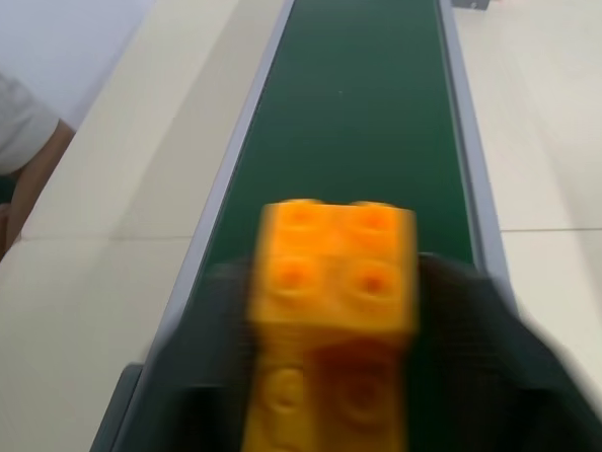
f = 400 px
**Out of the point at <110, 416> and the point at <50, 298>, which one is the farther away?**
The point at <50, 298>.

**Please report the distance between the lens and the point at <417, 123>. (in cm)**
14.9 centimetres.

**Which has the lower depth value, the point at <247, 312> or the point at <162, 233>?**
The point at <247, 312>.

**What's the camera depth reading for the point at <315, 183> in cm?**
13.3 centimetres.

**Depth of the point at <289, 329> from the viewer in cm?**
8.1 centimetres.

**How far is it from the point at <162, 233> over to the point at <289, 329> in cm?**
16.5 centimetres.

